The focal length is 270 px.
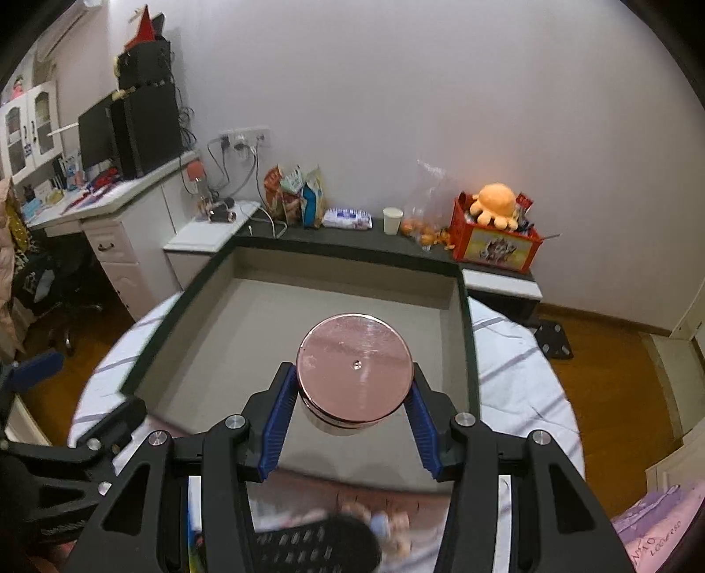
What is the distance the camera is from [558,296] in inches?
47.35

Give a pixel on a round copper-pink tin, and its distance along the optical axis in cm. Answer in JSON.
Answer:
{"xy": [355, 368], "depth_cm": 9.6}

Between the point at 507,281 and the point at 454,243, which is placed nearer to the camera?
the point at 507,281

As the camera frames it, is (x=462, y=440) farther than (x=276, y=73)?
No

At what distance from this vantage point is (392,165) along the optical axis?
946mm

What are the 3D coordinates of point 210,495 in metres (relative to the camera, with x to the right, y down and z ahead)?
(-0.031, 0.044, 0.045)

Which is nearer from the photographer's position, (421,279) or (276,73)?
(421,279)

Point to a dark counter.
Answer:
[354, 243]

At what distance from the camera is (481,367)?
254 millimetres

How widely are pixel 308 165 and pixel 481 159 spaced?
2.263 ft

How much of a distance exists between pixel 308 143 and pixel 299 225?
0.34 metres

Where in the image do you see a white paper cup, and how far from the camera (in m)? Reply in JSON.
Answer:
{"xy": [392, 219], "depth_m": 0.988}

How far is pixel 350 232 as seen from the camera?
3.366 ft

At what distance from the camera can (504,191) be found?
0.78 meters

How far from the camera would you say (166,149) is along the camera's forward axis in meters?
0.81

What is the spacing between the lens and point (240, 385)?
23.3cm

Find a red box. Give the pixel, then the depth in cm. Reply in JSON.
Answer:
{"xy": [496, 241], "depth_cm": 84.2}

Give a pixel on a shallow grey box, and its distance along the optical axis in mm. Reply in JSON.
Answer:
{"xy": [220, 318], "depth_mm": 291}

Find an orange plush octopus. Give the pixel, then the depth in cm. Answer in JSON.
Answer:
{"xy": [494, 204], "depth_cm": 80.1}

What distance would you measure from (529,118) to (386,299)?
1.00 meters

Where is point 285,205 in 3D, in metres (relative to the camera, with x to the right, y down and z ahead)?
(-0.243, -0.377, 1.002)

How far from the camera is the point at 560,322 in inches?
49.04

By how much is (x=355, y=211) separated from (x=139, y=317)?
45.23 inches
